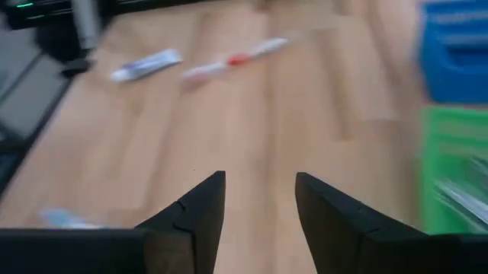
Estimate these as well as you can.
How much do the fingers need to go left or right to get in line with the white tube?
left by 15.8cm
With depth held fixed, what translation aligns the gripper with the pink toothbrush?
left by 1.7cm / up by 4.1cm
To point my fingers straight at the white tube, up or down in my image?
up
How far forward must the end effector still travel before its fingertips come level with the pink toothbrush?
27.8cm
